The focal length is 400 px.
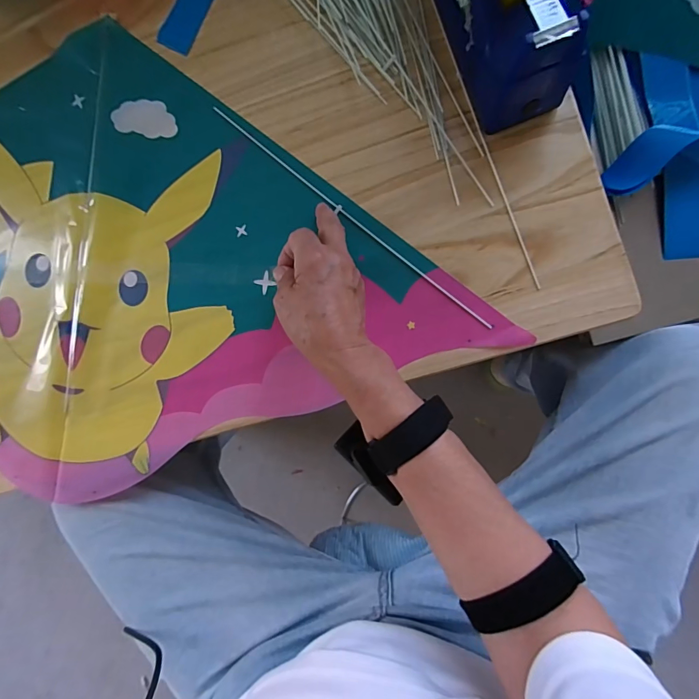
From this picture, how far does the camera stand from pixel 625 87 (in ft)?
1.290

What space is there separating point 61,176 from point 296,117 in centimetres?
26.6

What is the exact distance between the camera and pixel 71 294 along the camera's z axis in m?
0.439

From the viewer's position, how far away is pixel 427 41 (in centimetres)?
38.4

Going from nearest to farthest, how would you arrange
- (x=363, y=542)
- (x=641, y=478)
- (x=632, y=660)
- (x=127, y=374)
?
1. (x=632, y=660)
2. (x=641, y=478)
3. (x=127, y=374)
4. (x=363, y=542)

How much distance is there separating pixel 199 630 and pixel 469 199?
492 millimetres

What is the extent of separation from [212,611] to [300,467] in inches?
20.48

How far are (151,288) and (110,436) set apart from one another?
16.4 cm

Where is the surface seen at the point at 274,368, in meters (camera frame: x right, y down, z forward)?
(-0.076, 0.020, 0.409)

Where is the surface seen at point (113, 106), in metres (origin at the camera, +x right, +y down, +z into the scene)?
(-0.248, -0.255, 0.425)

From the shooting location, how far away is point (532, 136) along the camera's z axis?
37.3 centimetres

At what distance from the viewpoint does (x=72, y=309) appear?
440 mm

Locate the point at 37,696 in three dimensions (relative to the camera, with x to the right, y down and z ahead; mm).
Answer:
(-790, 876, 1022)

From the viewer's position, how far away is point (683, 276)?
39.9cm

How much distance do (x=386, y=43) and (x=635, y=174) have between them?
267 millimetres

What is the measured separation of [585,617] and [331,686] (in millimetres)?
177

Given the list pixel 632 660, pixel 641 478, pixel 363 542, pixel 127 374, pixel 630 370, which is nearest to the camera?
pixel 632 660

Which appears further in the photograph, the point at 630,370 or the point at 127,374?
the point at 127,374

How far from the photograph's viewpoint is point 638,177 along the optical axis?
38.2cm

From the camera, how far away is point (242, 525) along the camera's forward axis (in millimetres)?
451

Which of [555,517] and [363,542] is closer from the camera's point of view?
[555,517]

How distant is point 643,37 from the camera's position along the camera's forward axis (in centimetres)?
38.3

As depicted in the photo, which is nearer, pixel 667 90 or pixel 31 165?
pixel 667 90
